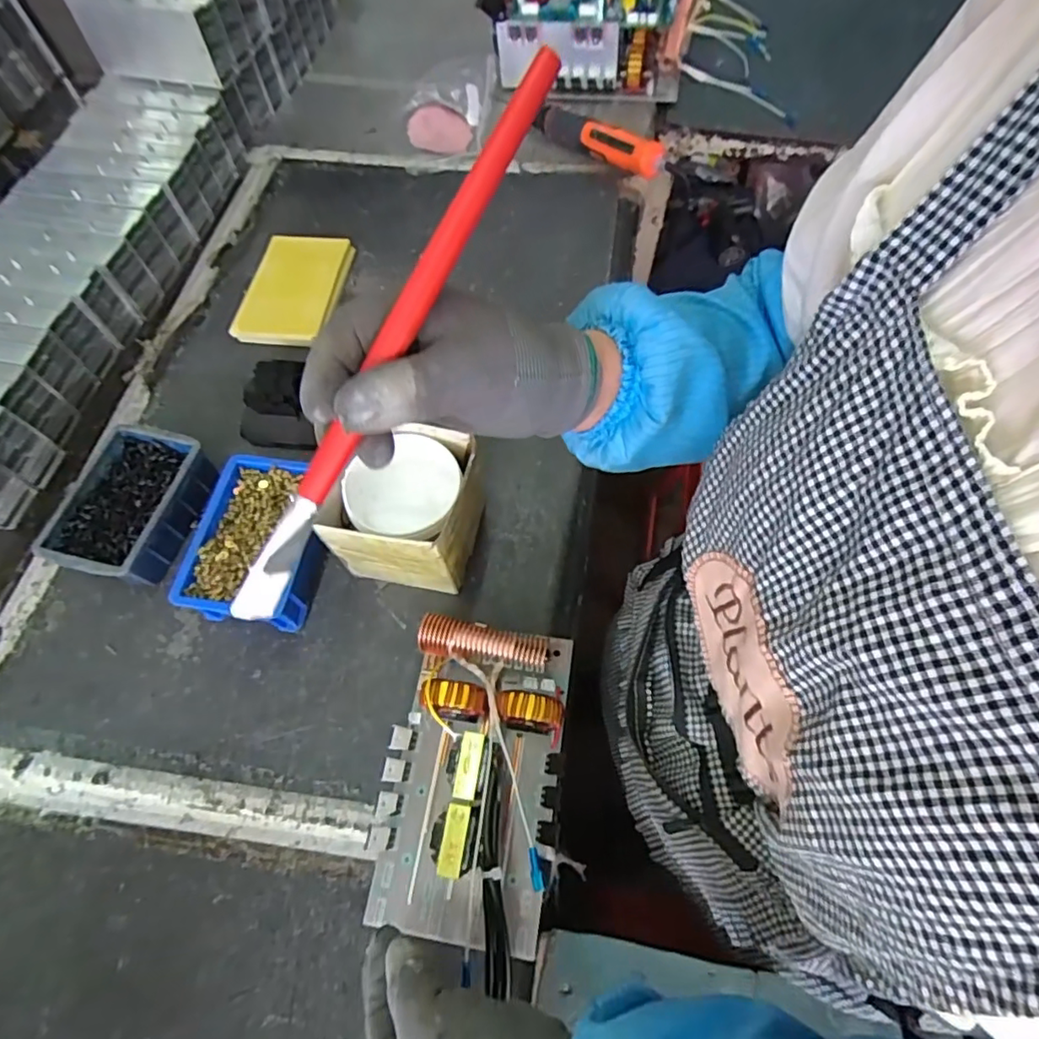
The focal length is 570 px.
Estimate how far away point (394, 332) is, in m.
0.252
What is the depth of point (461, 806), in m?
0.397
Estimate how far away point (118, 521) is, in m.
0.518
